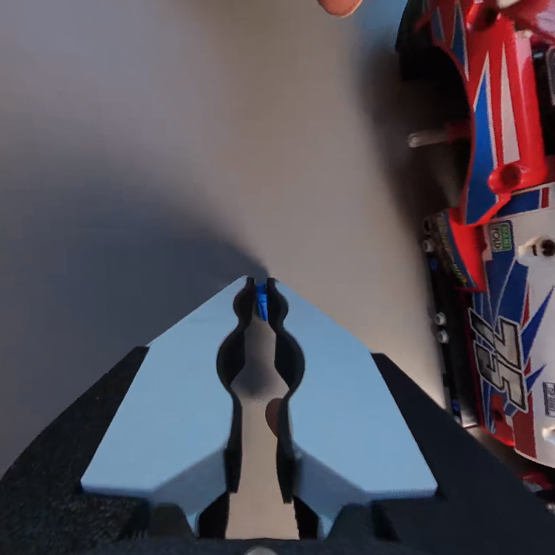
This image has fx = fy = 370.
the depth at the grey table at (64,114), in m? About 0.148 m.
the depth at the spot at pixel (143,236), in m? About 0.151 m.
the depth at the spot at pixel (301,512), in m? About 0.157 m.
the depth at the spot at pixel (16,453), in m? About 0.144 m.
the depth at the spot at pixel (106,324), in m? About 0.149 m.
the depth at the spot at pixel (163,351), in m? About 0.092 m.
